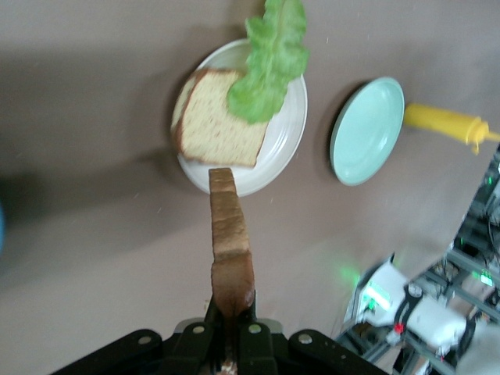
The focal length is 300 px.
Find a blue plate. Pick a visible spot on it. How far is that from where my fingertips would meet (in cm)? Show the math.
Where the fingertips would meet: pixel (233, 305), depth ≈ 16.4 cm
Blue plate: pixel (369, 123), depth ≈ 58.5 cm
Ahead = object depth - fingertip depth = 58.5 - 16.4 = 42.1 cm
Right of the fingertips ≈ 23.6 cm
Down from the fingertips ≈ -19.3 cm
Total distance = √(ahead² + right² + down²) = √(42.1² + 23.6² + (-19.3)²) = 52.0 cm
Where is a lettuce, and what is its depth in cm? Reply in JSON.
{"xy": [278, 58], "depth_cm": 37.0}
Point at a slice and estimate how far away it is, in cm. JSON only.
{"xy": [211, 136], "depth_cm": 35.5}
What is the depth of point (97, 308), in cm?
40.2
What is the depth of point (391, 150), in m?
0.70
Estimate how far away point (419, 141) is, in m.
0.77
